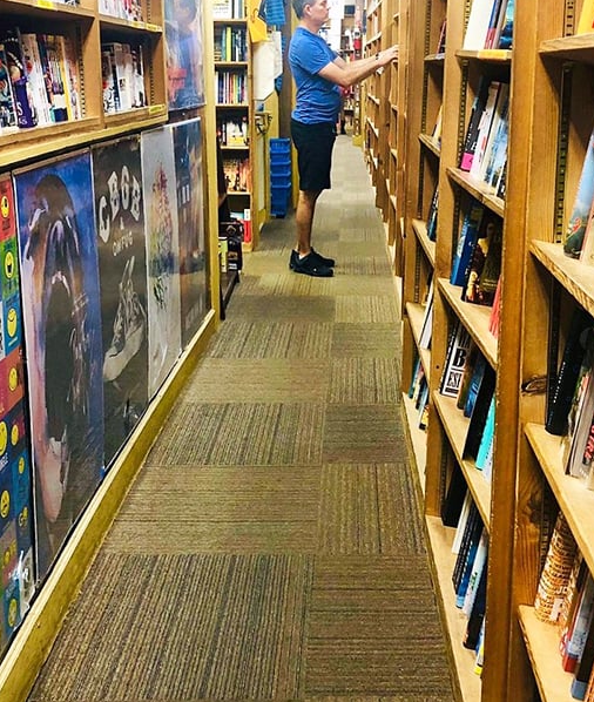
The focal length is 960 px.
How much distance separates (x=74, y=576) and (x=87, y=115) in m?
1.19

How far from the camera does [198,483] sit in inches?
121

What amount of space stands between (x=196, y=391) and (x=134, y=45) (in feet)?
4.46

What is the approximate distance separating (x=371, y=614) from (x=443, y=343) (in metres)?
0.73

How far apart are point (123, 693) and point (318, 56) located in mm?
4527

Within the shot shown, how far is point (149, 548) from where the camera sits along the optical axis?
2.64 metres

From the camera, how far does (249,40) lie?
256 inches

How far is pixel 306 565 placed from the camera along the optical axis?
255 cm

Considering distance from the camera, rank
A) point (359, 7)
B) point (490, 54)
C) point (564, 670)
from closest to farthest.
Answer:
point (564, 670)
point (490, 54)
point (359, 7)

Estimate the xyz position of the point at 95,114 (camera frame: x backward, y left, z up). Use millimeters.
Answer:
(-2568, 531, 624)

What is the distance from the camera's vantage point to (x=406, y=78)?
357 cm

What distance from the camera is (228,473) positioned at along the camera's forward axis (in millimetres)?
3139

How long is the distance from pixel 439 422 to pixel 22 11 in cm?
142

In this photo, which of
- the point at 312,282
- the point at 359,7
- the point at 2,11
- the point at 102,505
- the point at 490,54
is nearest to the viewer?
the point at 490,54

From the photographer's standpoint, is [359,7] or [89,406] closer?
[89,406]

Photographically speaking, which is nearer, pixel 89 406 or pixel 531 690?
pixel 531 690

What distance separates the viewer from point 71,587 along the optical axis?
7.80ft

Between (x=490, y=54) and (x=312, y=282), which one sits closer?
(x=490, y=54)

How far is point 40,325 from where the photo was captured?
215 cm

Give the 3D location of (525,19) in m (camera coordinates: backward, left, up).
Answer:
(-1.44, -0.34, 0.50)

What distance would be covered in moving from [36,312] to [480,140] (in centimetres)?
107

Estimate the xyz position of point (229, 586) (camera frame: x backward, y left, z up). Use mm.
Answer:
(-2448, 174, -605)

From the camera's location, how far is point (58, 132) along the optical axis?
225 cm
